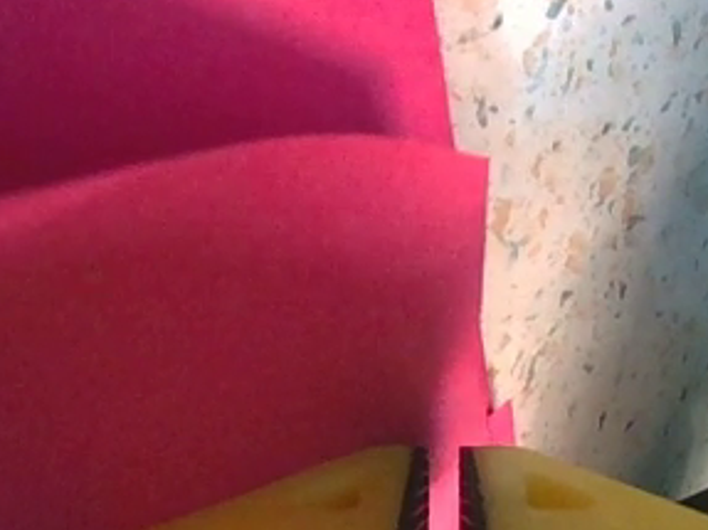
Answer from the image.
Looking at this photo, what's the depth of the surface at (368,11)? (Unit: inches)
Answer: ~3.0in
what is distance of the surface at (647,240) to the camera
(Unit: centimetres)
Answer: ~12.4cm
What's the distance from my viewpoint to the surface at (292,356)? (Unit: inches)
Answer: ~3.2in
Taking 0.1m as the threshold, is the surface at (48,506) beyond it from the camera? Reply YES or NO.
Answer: NO
